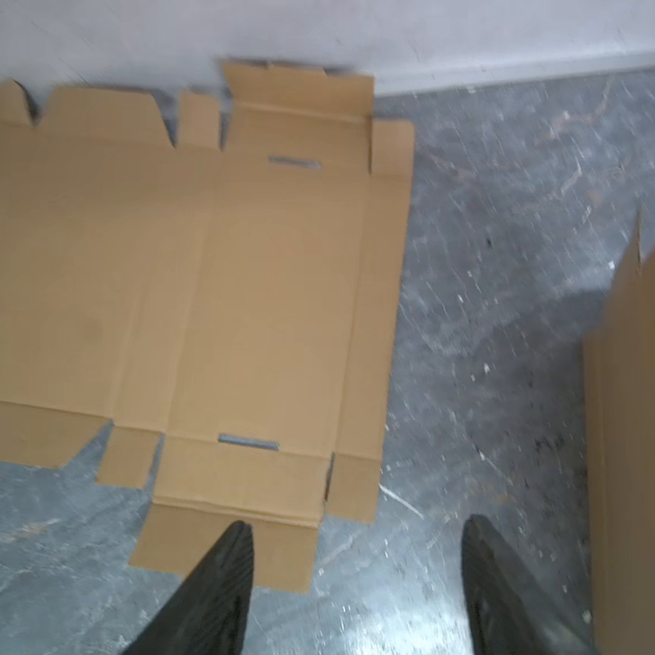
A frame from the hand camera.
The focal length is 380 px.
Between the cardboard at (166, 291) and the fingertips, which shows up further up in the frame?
the cardboard at (166, 291)
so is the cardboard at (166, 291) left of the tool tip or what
yes
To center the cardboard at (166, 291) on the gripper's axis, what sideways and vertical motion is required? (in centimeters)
18.6 cm to the left and 5.5 cm down
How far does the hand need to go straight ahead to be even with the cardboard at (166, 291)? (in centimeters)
29.6 cm
